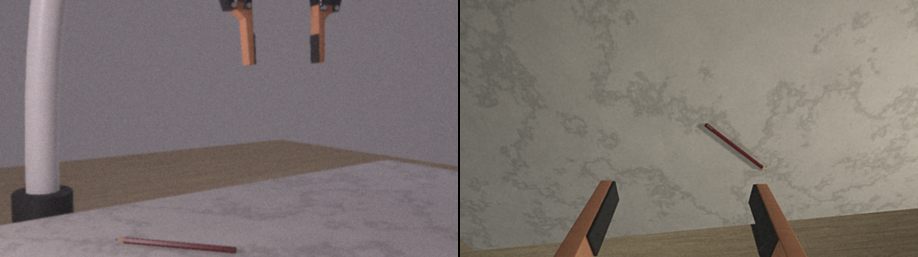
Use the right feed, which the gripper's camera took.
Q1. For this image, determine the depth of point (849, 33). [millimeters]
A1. 242 millimeters

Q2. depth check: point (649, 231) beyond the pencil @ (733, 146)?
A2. yes

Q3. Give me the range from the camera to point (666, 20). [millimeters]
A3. 244 millimeters

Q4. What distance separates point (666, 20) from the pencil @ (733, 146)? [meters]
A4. 0.213 meters

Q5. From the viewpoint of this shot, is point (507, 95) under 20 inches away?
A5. yes

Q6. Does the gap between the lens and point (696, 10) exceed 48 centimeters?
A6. no

